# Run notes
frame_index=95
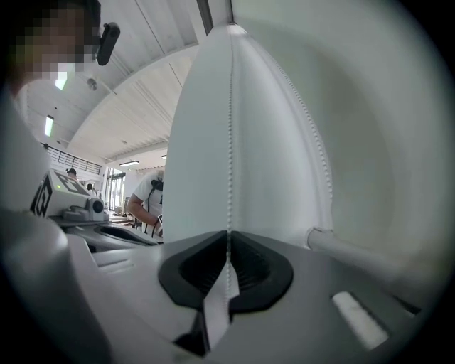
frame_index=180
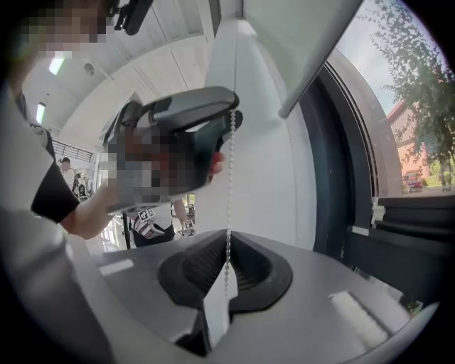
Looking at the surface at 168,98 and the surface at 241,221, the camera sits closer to the surface at 168,98.
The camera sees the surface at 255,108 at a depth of 193 mm.
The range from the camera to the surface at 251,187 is 177 mm.
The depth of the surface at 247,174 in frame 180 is 179 mm.
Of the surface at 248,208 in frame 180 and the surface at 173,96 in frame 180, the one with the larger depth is the surface at 248,208 in frame 180.
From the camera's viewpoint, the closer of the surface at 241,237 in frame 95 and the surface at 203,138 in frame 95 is the surface at 241,237 in frame 95.
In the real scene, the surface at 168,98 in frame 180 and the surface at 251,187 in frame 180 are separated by 173 mm, point to point.
